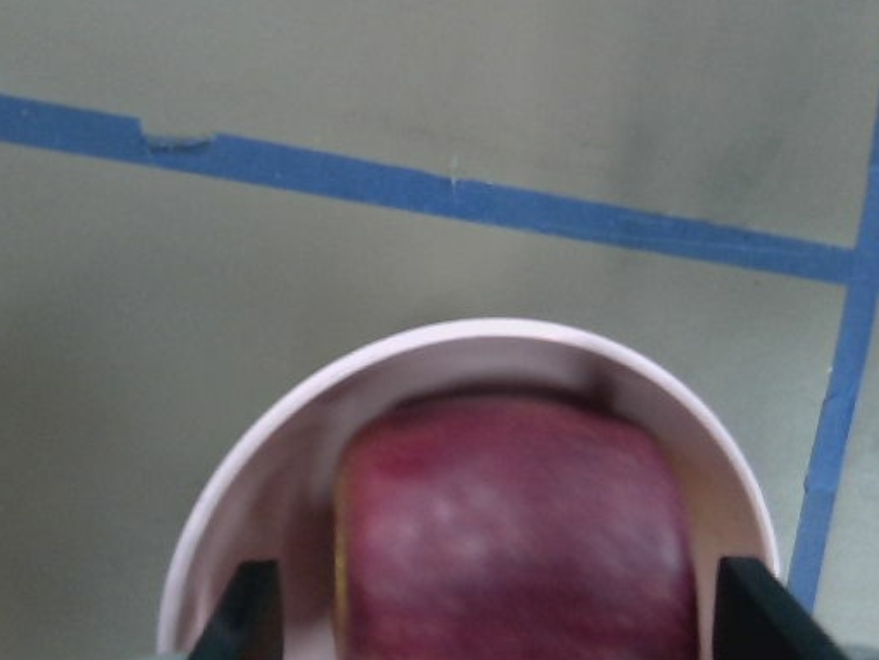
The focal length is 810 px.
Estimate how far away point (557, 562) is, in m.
0.14
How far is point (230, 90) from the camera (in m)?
0.18
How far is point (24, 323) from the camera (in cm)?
17.9
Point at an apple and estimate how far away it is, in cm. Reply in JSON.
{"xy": [517, 638], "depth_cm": 14.2}
